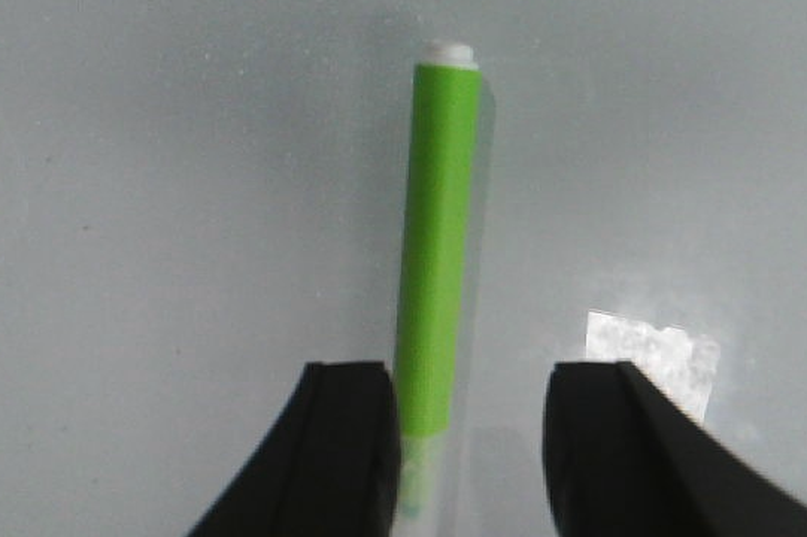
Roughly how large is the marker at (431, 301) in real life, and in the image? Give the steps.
Actual span ≈ 12.8 cm
Edges: (417, 516), (449, 44)
Span in pixels = sqrt((449 - 417)^2 + (516 - 44)^2) = 473 px
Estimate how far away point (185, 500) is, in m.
0.210
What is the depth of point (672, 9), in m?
0.177
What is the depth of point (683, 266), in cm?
18.6
